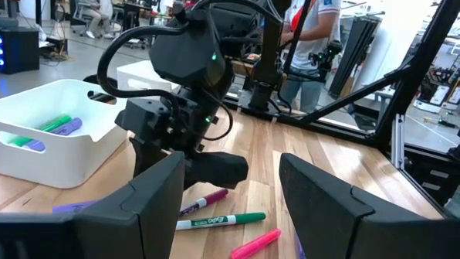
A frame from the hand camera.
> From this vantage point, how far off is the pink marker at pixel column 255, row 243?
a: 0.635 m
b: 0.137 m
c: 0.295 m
c
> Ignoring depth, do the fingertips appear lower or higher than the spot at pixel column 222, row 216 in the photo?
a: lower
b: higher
b
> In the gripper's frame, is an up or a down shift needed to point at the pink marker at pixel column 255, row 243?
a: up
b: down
b
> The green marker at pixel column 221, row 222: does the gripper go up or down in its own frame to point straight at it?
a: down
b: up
a
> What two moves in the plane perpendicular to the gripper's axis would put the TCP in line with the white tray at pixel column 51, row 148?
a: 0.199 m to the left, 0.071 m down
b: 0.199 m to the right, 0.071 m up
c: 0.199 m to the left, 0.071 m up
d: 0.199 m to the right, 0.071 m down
a
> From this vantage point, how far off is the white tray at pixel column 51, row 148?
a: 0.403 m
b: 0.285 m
b
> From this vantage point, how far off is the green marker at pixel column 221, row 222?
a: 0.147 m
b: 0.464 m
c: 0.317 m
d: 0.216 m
c
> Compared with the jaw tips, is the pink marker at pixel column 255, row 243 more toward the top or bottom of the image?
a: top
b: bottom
b
